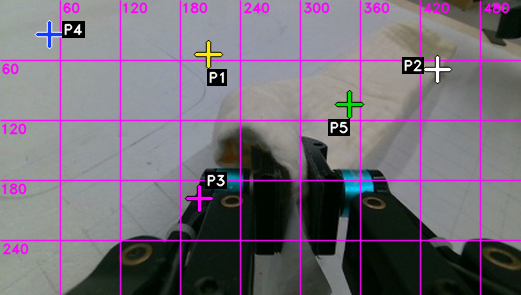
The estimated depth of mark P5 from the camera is 18.4 centimetres.
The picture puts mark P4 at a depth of 22.4 centimetres.
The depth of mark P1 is 23.6 centimetres.
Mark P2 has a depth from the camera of 24.6 centimetres.
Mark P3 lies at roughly 7.9 centimetres from the camera.
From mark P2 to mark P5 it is 12.7 centimetres.
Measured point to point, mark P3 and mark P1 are 18.7 centimetres apart.
